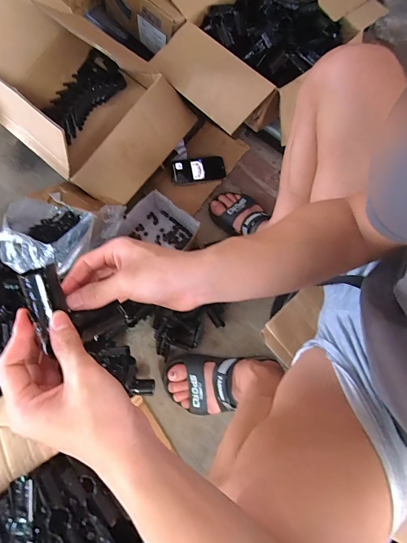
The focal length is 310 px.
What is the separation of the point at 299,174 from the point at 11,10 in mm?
736

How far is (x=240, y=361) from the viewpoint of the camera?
691 millimetres

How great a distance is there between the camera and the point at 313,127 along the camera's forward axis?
1.481ft

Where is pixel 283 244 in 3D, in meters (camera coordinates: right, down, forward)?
(0.085, -0.034, 0.351)

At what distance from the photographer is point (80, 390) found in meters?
0.24

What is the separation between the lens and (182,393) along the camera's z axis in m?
0.71

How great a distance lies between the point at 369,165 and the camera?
439 mm

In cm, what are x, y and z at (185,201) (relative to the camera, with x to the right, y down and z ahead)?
(-5.0, -18.6, 78.2)

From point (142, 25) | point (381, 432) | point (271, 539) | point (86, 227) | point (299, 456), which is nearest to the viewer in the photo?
point (271, 539)

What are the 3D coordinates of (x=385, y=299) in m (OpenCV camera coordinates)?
(0.218, 0.027, 0.419)

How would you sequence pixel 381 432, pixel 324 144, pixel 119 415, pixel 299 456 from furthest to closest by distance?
pixel 324 144 → pixel 381 432 → pixel 299 456 → pixel 119 415

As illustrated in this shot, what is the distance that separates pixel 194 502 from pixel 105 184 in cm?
60.6

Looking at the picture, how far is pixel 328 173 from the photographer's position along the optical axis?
1.599 feet

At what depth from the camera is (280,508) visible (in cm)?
30.9

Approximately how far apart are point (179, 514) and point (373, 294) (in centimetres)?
32.1

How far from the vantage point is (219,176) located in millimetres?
810

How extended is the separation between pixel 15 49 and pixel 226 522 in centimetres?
93.5

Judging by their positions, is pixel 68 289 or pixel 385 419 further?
pixel 385 419

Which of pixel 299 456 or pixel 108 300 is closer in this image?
pixel 108 300

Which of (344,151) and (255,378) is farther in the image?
(255,378)

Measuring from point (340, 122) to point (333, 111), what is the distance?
1.8 centimetres

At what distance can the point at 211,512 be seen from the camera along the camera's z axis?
0.25 meters

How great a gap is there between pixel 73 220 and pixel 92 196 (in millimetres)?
98
